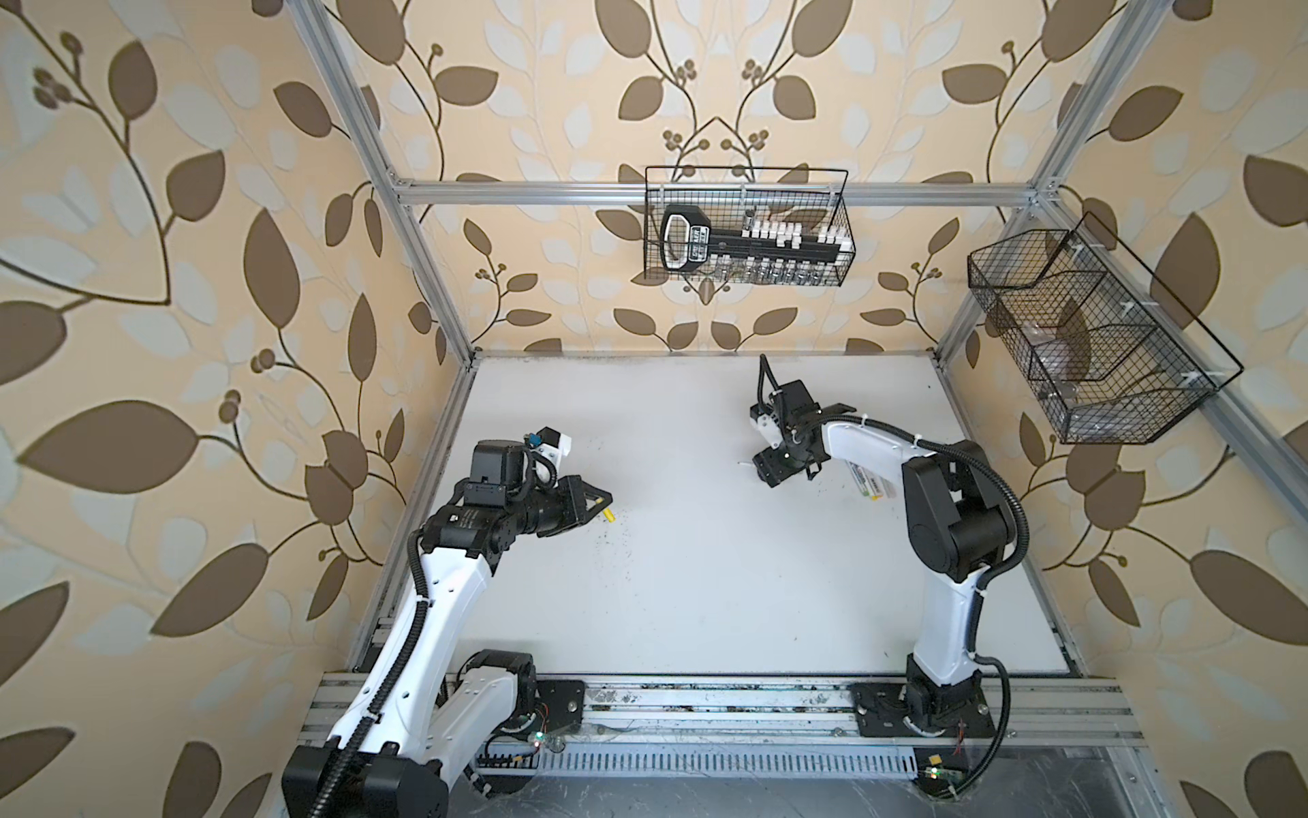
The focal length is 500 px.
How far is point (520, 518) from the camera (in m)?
0.632
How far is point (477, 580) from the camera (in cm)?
51.5
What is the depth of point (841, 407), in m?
0.759
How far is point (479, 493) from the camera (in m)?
0.595
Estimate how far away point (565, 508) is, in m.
0.674
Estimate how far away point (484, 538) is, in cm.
52.9
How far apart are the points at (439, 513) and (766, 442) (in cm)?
57.3
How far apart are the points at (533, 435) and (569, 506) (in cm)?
12.3
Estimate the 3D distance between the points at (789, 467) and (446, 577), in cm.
59.8
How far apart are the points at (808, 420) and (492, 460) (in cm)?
44.8
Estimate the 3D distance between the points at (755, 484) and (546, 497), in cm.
45.9
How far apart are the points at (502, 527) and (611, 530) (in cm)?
41.2
